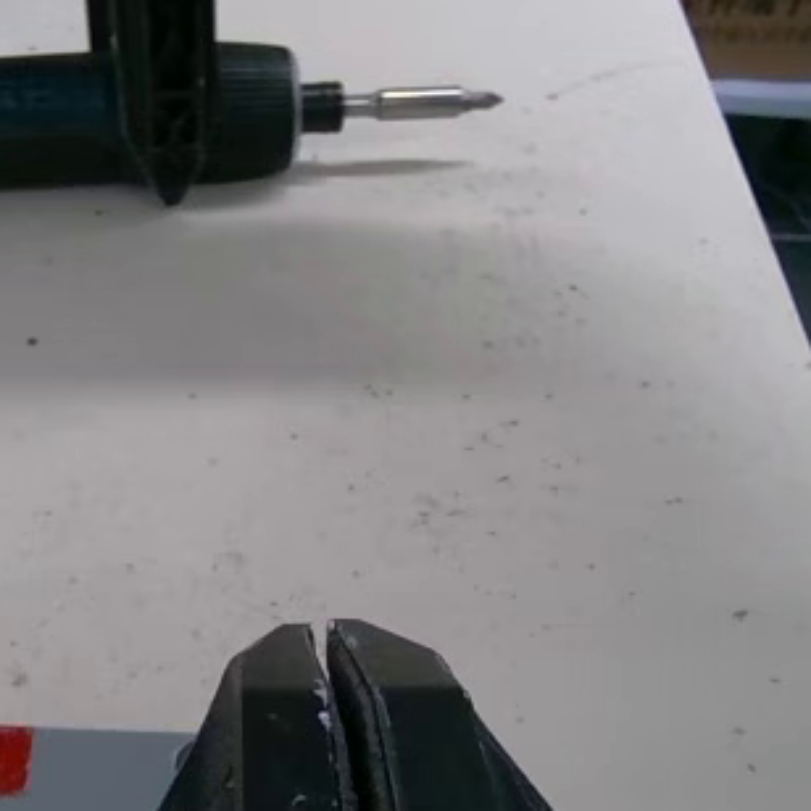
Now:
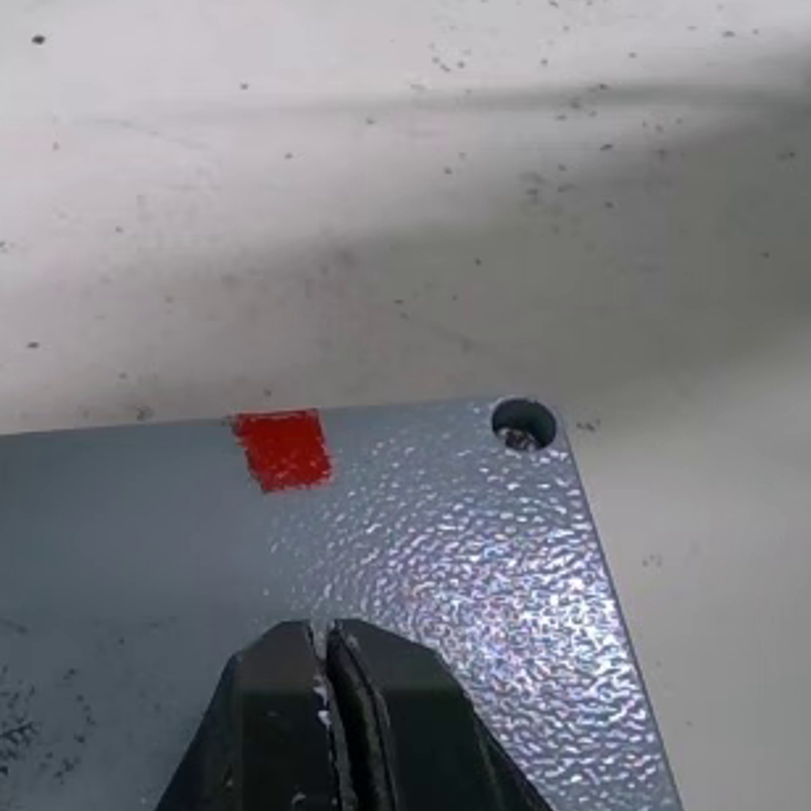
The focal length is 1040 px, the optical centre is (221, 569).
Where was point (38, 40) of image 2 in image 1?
[30, 343]
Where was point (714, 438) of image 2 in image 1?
[540, 768]
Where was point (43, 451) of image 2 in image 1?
out of view
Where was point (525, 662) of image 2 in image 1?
out of view
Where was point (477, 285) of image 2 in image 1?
[351, 596]
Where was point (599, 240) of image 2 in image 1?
[477, 565]
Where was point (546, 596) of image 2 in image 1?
out of view
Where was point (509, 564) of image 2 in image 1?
out of view
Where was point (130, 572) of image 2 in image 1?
out of view
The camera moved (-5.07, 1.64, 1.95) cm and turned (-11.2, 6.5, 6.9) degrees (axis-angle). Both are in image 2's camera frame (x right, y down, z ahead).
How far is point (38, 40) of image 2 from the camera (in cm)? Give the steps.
Match in image 1: (30, 343)
Lens distortion: small
With the camera's turn undone = (30, 343) rotated by (11.2, -6.5, -6.9) degrees = (-153, 143)
Parallax in x = -153 − 38 = -191 px
Pixels from centre = -153 − 221 = -374 px
Depth = (focal length × move right − pixels from centre × move ahead) ÷ parallax = (1040 × (-5.07) − (-374) × 1.95) ÷ (-191) = (-5272.8 − (-729.3)) ÷ (-191) = -4543.5 ÷ (-191) = 23.8 cm
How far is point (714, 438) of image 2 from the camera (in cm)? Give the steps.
Match in image 1: (540, 768)
Lens distortion: small
With the camera's turn undone = (540, 768) rotated by (11.2, -6.5, -6.9) degrees = (420, 529)
Parallax in x = 420 − 714 = -294 px
Pixels from centre = 420 − 221 = 199 px
Depth = (focal length × move right − pixels from centre × move ahead) ÷ parallax = (1040 × (-5.07) − 199 × 1.95) ÷ (-294) = (-5272.8 − 388.05) ÷ (-294) = -5660.85 ÷ (-294) = 19.3 cm
